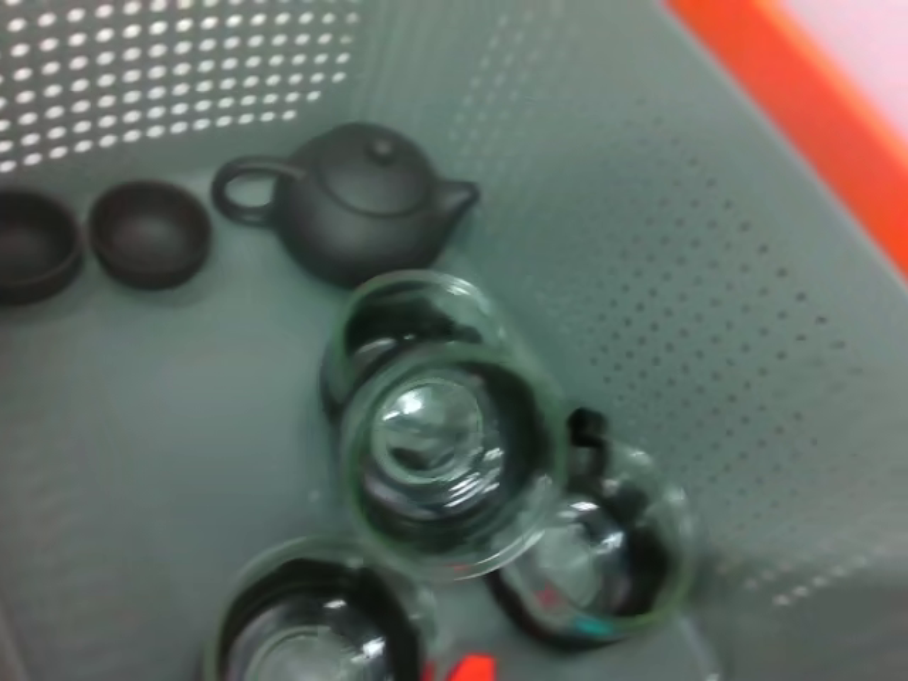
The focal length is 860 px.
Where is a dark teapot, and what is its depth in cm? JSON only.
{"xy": [361, 209], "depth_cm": 36.3}
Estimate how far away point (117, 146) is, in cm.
34.7
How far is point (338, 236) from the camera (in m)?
0.364
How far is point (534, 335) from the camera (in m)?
0.403
